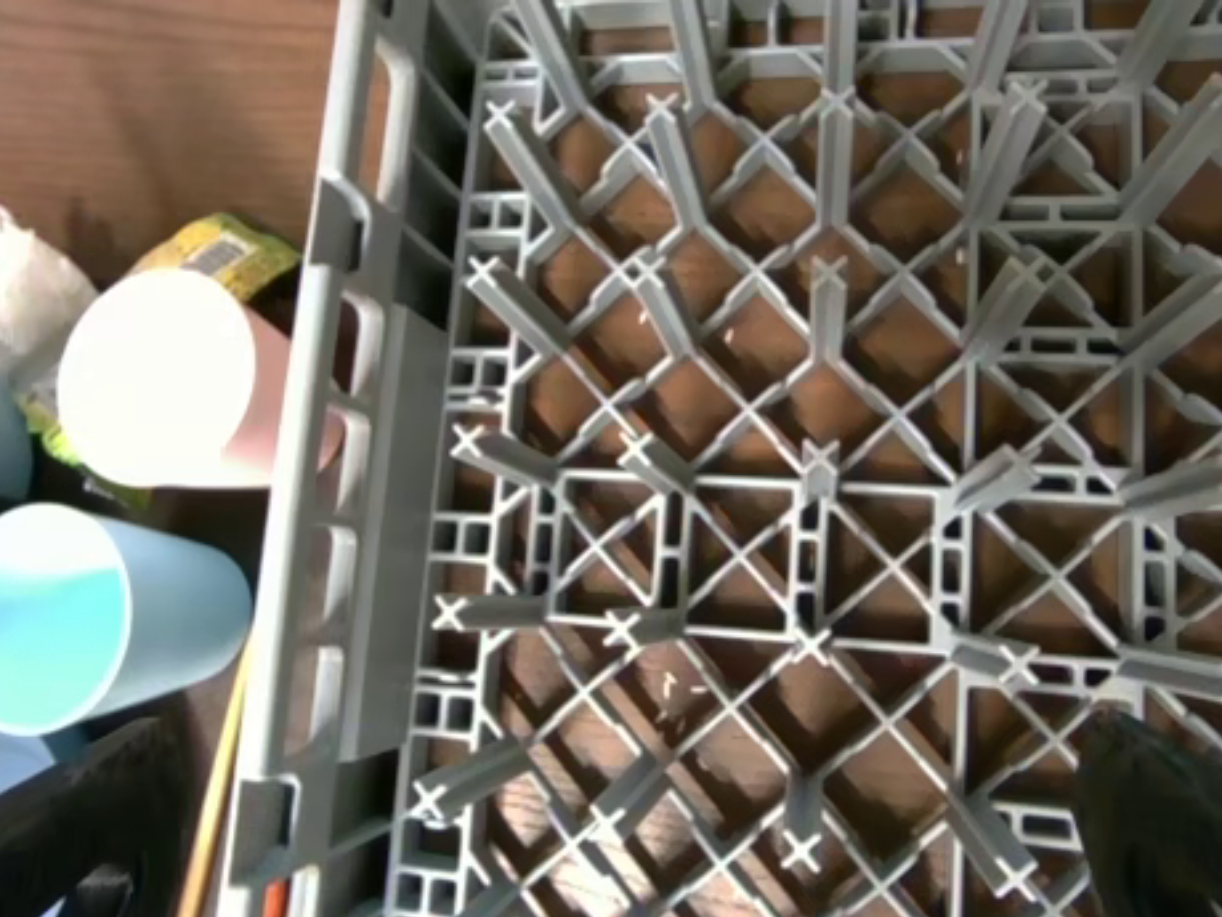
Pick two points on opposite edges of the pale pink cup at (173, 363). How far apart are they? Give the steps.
Real span ≈ 7.6 cm
Endpoints: (162, 485), (182, 268)
Span in pixels = sqrt((182 - 162)^2 + (485 - 268)^2) = 218 px
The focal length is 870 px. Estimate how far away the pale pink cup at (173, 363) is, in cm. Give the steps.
Depth = focal length * real span / span in pixels = 870 * 7.6 / 218 = 30.3 cm
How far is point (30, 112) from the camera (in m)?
0.438
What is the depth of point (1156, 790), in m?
0.077
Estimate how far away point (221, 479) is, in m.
0.305
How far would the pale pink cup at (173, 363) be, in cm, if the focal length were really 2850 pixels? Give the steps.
Depth = focal length * real span / span in pixels = 2850 * 7.6 / 218 = 99.4 cm
